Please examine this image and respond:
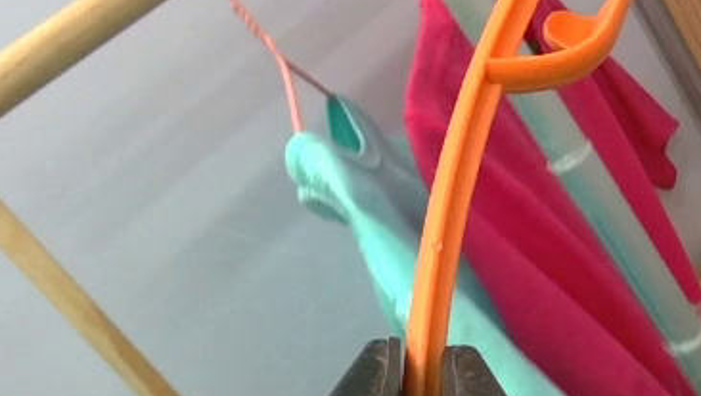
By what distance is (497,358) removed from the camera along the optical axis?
12.15 inches

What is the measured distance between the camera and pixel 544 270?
445mm

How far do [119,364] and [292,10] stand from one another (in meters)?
0.338

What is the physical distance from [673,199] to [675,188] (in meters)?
0.012

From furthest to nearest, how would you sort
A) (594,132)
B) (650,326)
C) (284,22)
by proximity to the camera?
(284,22)
(594,132)
(650,326)

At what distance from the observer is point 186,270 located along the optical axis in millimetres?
682

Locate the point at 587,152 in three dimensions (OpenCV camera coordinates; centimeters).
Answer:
(11.0, -2.1, 37.6)

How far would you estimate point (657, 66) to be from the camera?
2.678ft

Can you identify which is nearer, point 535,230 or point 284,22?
point 535,230

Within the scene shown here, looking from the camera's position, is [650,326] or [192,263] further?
[192,263]

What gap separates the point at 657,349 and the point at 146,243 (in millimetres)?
400

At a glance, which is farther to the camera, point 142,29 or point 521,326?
point 142,29

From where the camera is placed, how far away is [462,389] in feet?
0.371

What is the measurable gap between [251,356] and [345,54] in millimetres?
267

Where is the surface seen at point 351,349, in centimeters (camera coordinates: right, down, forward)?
(0.3, 13.4, 72.8)

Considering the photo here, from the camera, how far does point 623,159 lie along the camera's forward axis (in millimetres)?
663

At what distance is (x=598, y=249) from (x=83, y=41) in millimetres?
338

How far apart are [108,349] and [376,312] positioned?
11.62 inches

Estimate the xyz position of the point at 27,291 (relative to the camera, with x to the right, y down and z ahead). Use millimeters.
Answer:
(-240, 72, 645)

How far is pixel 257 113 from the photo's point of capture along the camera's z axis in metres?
0.697

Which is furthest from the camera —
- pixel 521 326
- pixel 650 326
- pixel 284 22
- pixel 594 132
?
pixel 284 22

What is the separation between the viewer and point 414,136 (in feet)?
1.434

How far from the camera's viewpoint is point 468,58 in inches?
19.77
